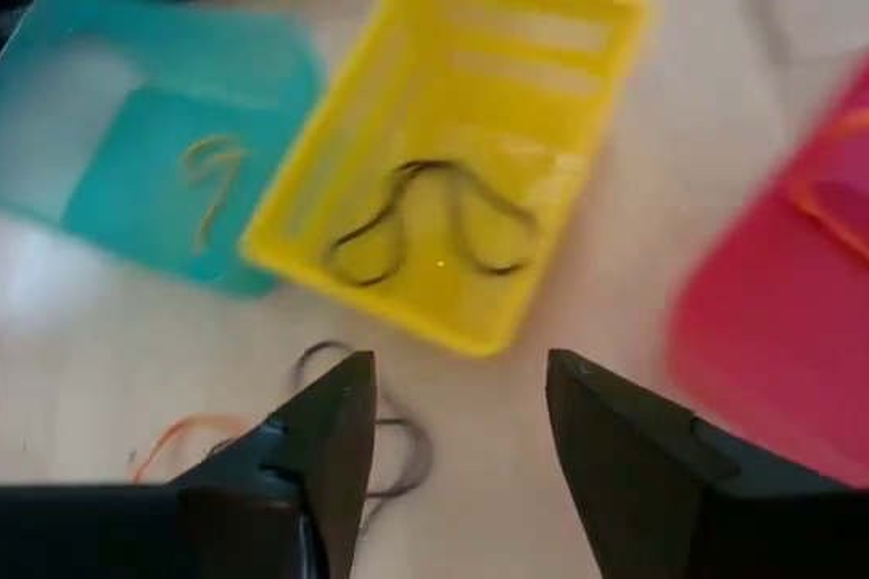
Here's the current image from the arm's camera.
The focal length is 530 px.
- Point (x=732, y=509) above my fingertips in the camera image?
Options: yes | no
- no
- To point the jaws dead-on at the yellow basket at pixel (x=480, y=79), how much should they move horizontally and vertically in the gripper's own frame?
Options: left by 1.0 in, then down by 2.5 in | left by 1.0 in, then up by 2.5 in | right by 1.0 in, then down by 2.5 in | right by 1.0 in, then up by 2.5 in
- right by 1.0 in, then up by 2.5 in
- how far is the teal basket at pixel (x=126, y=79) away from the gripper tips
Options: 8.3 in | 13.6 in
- 13.6 in
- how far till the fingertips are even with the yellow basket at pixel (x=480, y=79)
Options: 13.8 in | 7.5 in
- 7.5 in
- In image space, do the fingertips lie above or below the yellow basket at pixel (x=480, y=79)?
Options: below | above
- below
